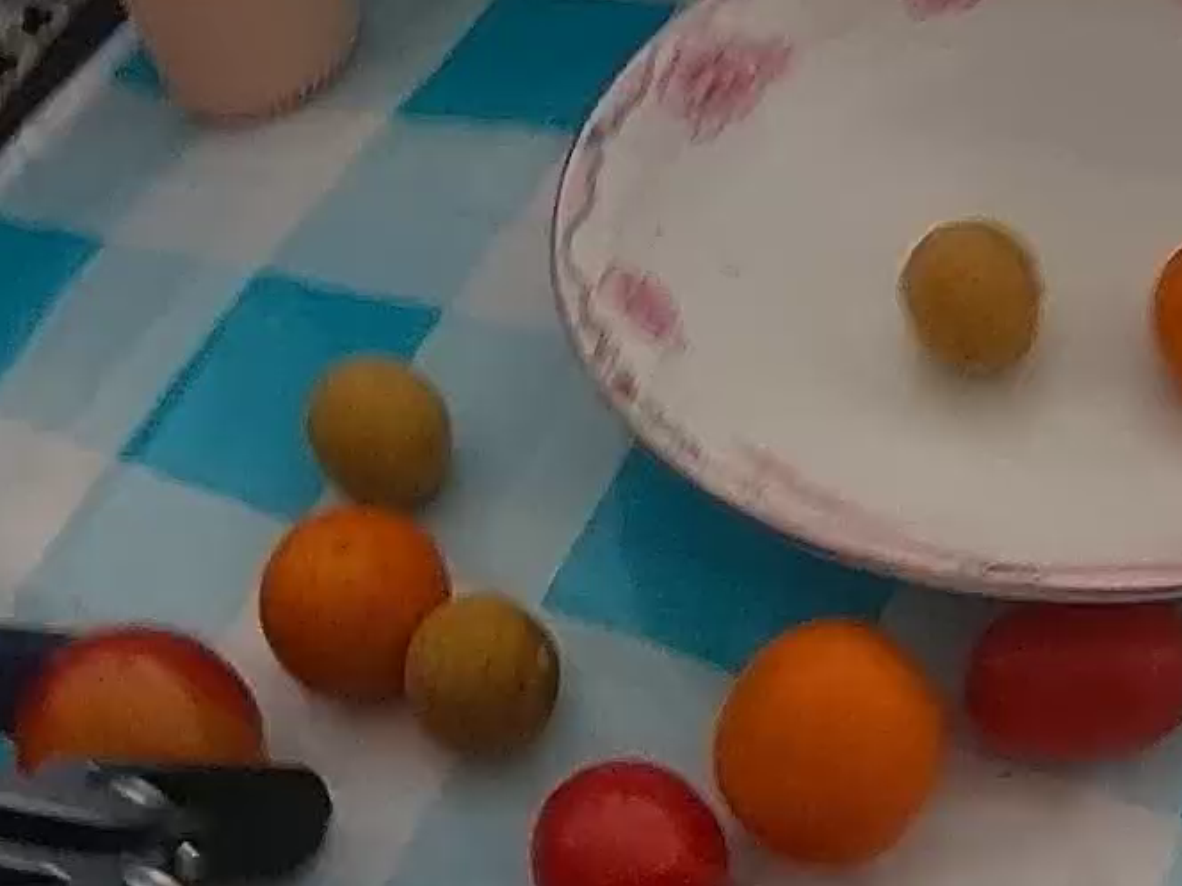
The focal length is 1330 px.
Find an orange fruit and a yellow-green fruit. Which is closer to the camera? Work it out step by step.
Orange fruit: at (830, 732), depth ≈ 17.8 cm
Yellow-green fruit: at (374, 427), depth ≈ 23.1 cm
Comparison: 17.8 < 23.1
Closer: orange fruit
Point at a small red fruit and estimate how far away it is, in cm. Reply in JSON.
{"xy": [622, 844], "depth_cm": 18.2}
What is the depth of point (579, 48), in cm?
31.2
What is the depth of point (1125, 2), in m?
0.260
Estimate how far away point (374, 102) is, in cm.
31.7
